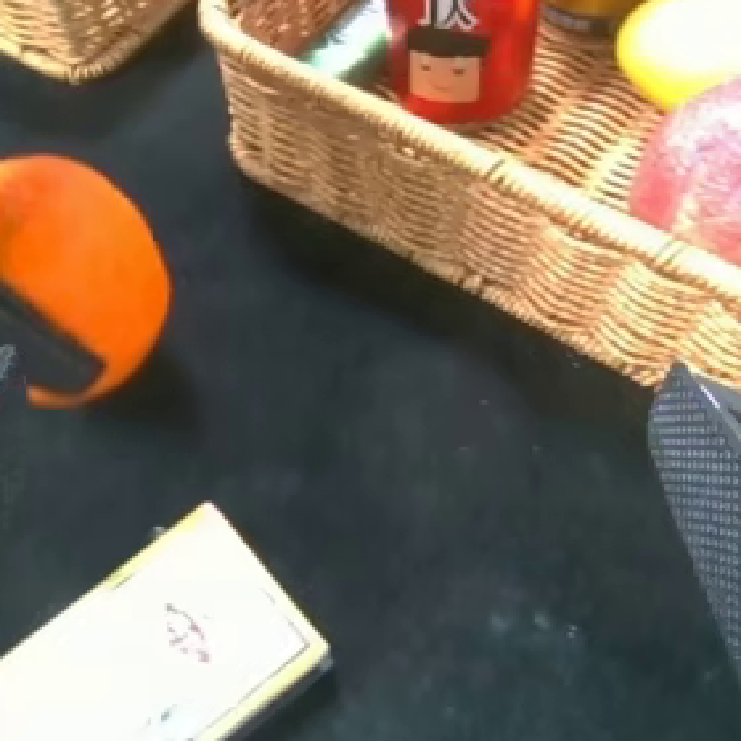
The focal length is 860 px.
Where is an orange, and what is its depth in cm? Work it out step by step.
Location: (30, 213)
Edge pixels: (7, 160), (125, 379)
Apparent size = √((125 - 7)² + (379 - 160)²) = 249 px
Actual size ≈ 7.3 cm
Depth = focal length × actual size / apparent size = 860 × 7.3 / 249 = 25.2 cm
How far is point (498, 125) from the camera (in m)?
0.350
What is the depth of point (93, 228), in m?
0.249
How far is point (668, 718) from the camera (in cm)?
24.5
